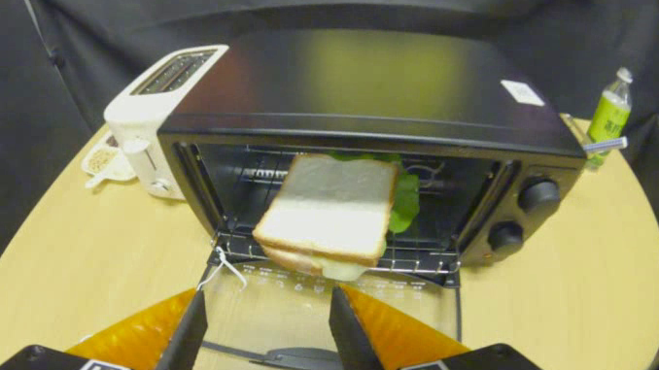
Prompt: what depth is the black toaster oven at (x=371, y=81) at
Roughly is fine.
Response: 24 cm.

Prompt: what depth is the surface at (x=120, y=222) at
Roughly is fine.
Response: 36 cm.

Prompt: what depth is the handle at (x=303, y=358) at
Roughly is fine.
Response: 25 cm.

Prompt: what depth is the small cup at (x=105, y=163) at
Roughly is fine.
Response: 42 cm.

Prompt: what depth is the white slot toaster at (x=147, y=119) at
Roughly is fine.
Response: 27 cm.

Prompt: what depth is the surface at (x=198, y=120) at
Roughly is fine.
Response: 21 cm.

